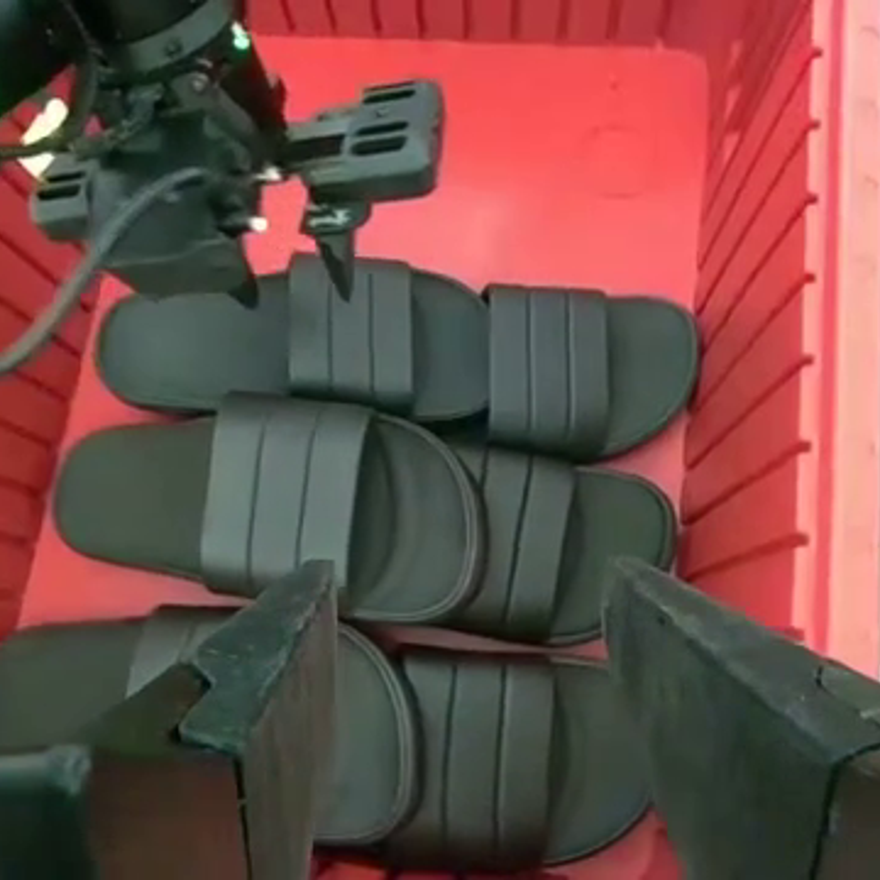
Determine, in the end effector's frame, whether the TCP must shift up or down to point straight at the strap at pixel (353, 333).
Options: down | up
down
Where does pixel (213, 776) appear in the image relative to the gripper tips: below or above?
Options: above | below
below
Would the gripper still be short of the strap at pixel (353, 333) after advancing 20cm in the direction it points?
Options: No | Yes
Yes
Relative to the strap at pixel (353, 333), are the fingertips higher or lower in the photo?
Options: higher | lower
lower
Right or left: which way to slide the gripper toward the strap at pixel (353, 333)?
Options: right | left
left
